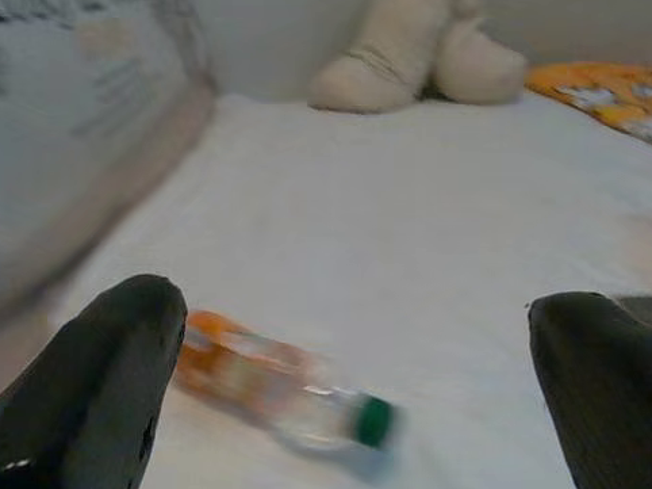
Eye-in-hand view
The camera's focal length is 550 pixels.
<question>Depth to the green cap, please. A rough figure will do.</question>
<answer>About 32cm</answer>
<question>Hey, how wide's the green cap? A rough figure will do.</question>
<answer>About 2cm</answer>
